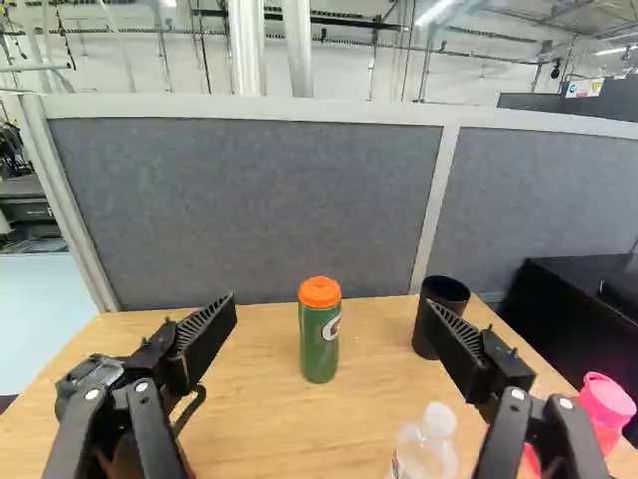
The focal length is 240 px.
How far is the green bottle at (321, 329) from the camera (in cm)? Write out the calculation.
Real span ≈ 7.0 cm
Endpoints: (299, 329), (339, 329)
Span in pixels = 339 − 299 = 40 px
Depth = focal length × real span ÷ span in pixels = 240 × 7.0 ÷ 40 = 42.0 cm
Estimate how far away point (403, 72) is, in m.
5.216
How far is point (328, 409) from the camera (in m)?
0.425
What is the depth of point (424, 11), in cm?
447.7
